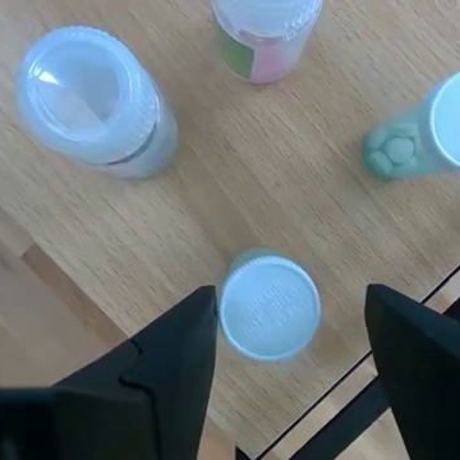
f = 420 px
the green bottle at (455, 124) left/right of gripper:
right
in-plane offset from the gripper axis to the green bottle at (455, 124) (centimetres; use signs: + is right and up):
4.0, 4.4
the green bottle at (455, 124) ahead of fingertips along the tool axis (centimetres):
1.3
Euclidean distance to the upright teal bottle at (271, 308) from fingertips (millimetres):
9
